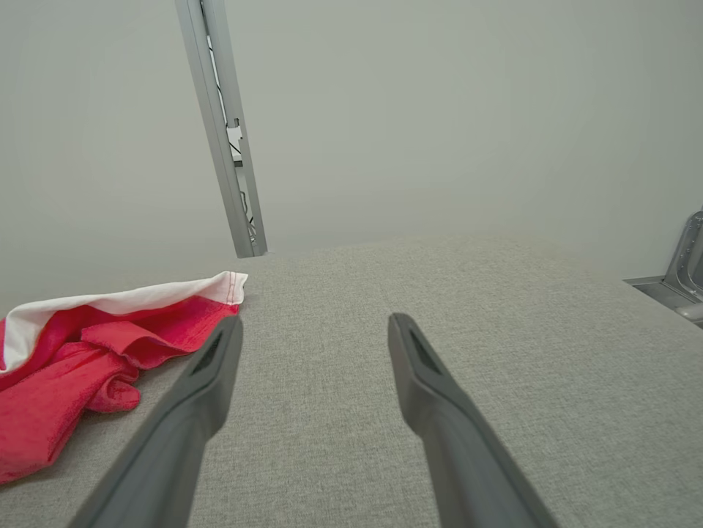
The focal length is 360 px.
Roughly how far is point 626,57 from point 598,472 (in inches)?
29.05

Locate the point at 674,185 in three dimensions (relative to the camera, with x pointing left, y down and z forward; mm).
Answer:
(-652, -158, 785)

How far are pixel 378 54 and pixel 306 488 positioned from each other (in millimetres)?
623

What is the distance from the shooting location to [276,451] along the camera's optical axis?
0.19 metres

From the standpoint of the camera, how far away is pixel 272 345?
0.887ft

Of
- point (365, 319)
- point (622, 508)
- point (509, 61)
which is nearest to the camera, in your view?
point (622, 508)

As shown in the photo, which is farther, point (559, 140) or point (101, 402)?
point (559, 140)

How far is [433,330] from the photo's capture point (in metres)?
0.28

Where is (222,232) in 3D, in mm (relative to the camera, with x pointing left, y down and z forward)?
(256, -61, 689)

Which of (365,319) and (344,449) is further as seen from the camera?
(365,319)

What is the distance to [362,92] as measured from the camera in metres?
0.62

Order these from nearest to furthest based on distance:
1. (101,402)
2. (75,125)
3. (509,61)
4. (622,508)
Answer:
(622,508) → (101,402) → (75,125) → (509,61)

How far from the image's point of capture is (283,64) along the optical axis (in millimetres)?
582

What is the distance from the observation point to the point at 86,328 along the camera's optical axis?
23.1 cm

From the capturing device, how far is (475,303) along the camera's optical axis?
31.9 cm

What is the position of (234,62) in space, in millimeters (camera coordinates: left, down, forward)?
(191, -330, 568)

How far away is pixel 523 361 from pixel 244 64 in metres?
0.58

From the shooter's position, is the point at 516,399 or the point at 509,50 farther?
the point at 509,50

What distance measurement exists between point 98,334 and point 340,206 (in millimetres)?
534

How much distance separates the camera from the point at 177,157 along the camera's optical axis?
61.0 cm

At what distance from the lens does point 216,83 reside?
57.8cm

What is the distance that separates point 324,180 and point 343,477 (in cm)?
56.9

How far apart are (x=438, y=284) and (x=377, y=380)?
143 mm
